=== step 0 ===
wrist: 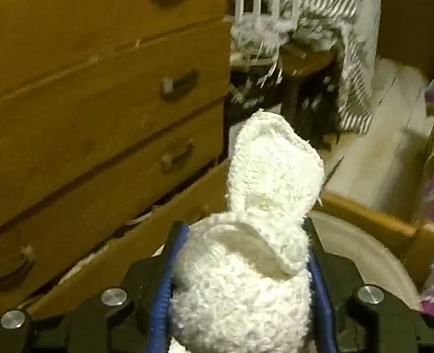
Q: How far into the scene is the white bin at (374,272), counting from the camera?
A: 0.295 m
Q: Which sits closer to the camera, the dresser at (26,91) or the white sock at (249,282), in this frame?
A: The white sock
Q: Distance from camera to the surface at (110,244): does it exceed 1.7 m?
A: No
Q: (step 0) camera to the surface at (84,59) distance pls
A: 0.490 m
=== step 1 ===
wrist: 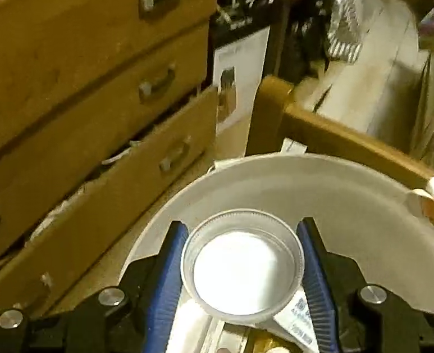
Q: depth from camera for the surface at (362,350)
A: 0.063 m
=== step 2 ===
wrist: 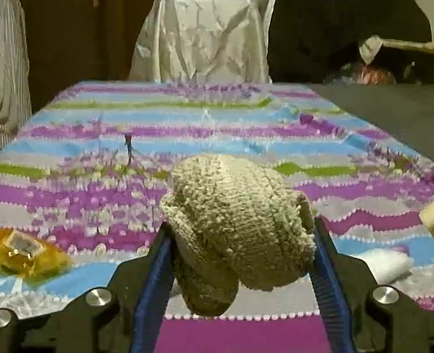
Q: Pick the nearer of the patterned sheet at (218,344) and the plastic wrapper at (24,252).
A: The patterned sheet
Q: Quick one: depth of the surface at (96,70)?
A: 2.479 m
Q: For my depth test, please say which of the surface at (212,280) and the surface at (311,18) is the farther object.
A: The surface at (311,18)
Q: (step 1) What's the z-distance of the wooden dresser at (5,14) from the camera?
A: 0.314 m
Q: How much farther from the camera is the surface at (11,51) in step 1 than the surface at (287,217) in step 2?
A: 0.249 m
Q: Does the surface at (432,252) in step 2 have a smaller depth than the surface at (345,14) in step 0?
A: Yes
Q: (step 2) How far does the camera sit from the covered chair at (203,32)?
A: 1.561 m
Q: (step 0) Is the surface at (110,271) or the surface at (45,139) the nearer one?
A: The surface at (45,139)
